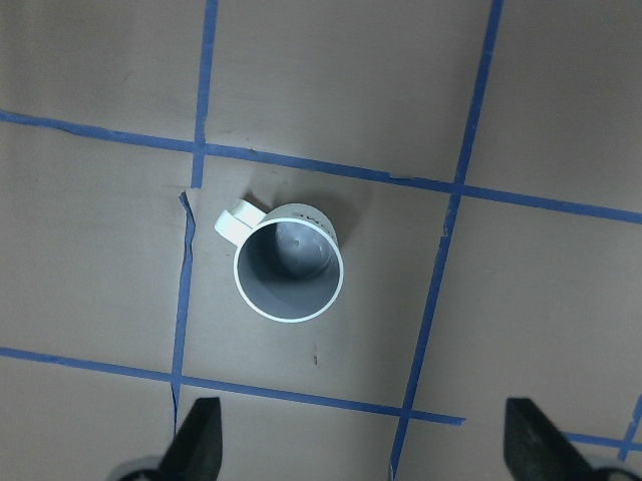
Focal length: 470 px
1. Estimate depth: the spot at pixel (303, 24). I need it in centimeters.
Roughly 40.3cm from the viewpoint.
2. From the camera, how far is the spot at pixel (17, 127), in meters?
0.423m.
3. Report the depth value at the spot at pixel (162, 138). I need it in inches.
That's 16.7in.
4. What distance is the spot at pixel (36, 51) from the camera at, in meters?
Around 0.408m.
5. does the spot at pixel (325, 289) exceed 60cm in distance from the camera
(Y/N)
N
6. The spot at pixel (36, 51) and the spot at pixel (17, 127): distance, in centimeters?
Around 7.1cm, point to point.
